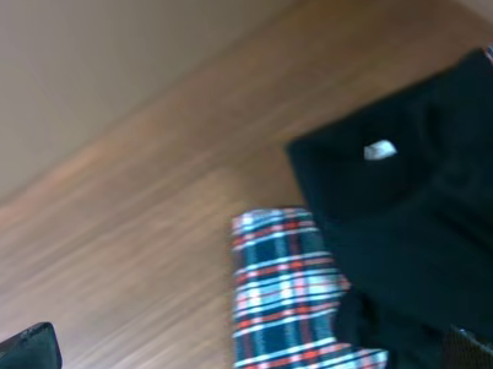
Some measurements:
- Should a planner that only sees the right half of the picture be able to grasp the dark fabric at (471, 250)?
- yes
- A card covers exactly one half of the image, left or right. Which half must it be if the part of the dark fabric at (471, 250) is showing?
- left
